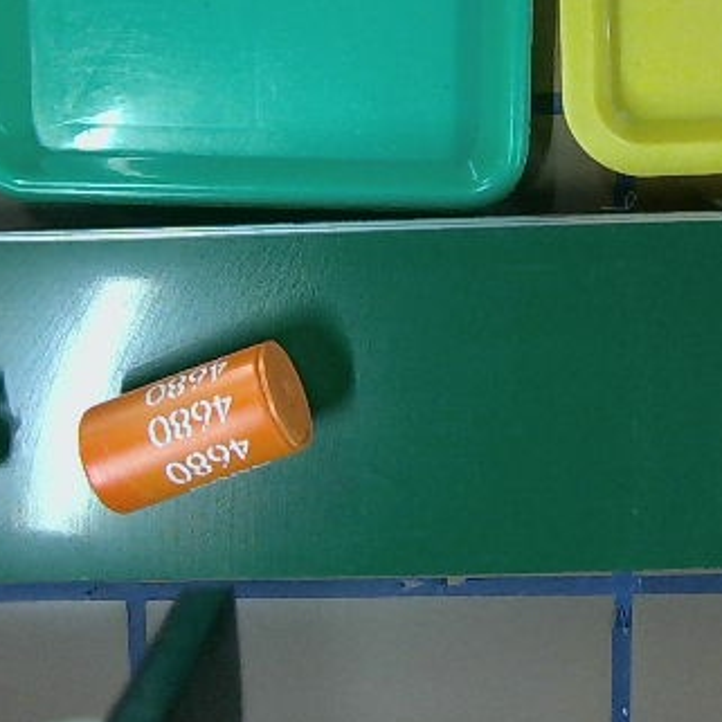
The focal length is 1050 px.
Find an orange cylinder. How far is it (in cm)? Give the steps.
Pixel: (226, 417)
Edges: (84, 468), (301, 389)
Size in pixels = sqrt((301 - 84)**2 + (468 - 389)**2) = 231 px
True size ~ 9.0 cm
Distance from the camera = focal length * true size / size in pixels = 1050 * 9.0 / 231 = 40.9 cm
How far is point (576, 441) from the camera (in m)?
0.436
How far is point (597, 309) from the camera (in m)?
0.428
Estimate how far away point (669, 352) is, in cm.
43.0
